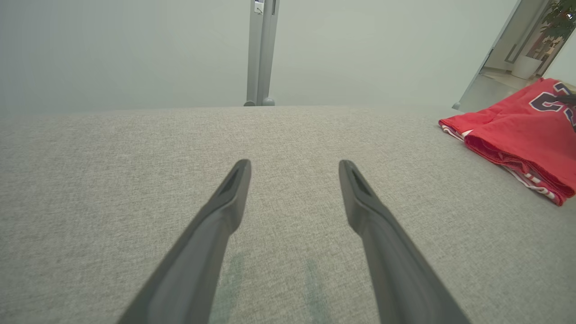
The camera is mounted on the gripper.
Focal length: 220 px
**Question:** Estimate depth: the garment at column 517, row 135.
(a) 6.8 inches (b) 11.6 inches
**Answer:** b

**Question:** Where along the depth axis is point column 362, row 126, counting from the camera?
(a) 3.8 inches (b) 12.5 inches (c) 6.9 inches
**Answer:** b

**Question:** Can you tell how far point column 197, row 112 is from the camera?
(a) 30.5 inches (b) 18.1 inches (c) 10.8 inches
**Answer:** c

**Question:** Is point column 462, row 290 further away from the camera than point column 528, row 208?
(a) Yes (b) No
**Answer:** b

**Question:** Is point column 444, row 203 more than 4.5 inches from where the picture was taken?
(a) Yes (b) No
**Answer:** a

**Question:** From the camera, how far is point column 465, row 268?
(a) 27.2 inches (b) 3.0 inches (c) 13.1 inches (d) 6.3 inches
**Answer:** d

